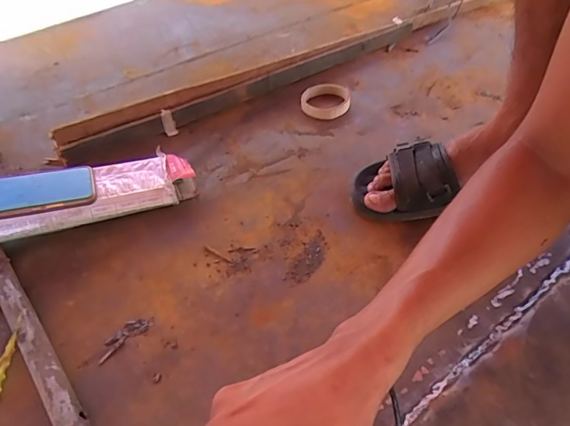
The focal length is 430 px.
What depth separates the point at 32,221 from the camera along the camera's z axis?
0.537 metres

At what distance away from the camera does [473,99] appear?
81.2cm

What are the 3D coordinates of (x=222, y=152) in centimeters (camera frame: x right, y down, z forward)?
(-10.2, -9.8, 70.5)

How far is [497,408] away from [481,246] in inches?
7.92

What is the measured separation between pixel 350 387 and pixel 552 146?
23.5 centimetres

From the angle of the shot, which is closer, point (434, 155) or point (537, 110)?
point (537, 110)

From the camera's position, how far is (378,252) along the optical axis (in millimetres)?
556

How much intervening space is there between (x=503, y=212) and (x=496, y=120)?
0.850ft

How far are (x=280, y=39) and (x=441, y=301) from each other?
0.890 metres

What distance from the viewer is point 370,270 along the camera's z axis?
1.770ft

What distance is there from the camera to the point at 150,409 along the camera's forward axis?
0.427m

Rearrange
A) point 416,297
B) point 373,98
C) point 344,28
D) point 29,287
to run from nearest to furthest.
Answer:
point 416,297, point 29,287, point 373,98, point 344,28

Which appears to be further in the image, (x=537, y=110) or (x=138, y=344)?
(x=138, y=344)

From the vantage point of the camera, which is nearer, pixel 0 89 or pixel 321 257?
pixel 321 257

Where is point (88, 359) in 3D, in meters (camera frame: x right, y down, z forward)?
(-0.211, 0.157, 0.463)

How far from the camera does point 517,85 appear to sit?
1.616 feet

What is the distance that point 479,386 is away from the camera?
0.423 metres

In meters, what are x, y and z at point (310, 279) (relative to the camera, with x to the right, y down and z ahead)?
(0.032, 0.082, 0.530)

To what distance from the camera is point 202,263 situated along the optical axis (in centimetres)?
54.9

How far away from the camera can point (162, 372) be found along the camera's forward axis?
1.484ft

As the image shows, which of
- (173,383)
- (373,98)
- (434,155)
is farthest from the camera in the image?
(373,98)

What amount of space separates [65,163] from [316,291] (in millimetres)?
450

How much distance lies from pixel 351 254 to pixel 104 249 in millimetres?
318
